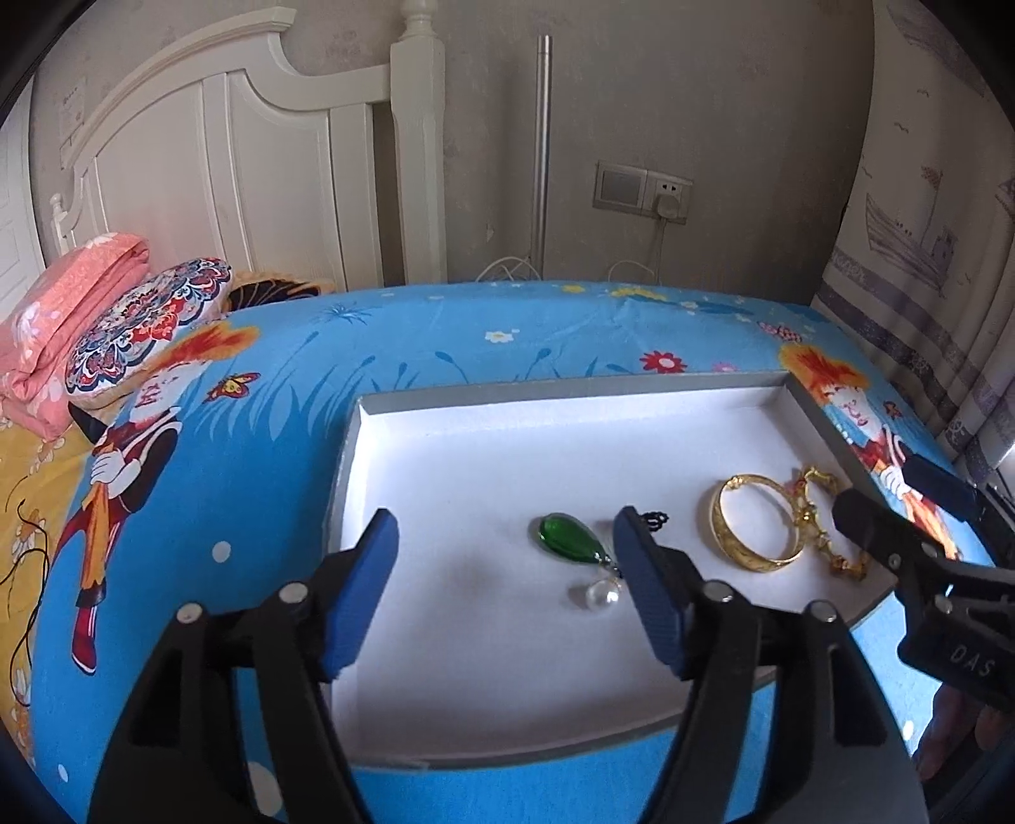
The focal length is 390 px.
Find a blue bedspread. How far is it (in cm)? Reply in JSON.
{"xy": [227, 525], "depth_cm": 16.8}
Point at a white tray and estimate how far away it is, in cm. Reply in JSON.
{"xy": [484, 662], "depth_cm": 13.2}
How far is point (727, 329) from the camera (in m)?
0.334
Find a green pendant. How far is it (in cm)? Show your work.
Position in the image: (565, 536)
Edge pixels: (567, 560), (585, 524)
Size in pixels = √((585 - 567)² + (560 - 524)²) = 40 px
Physical size ≈ 1.8 cm
Distance = focal length × physical size / size in pixels = 390 × 1.8 / 40 = 17.6 cm
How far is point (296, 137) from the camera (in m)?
0.500
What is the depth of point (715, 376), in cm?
22.5
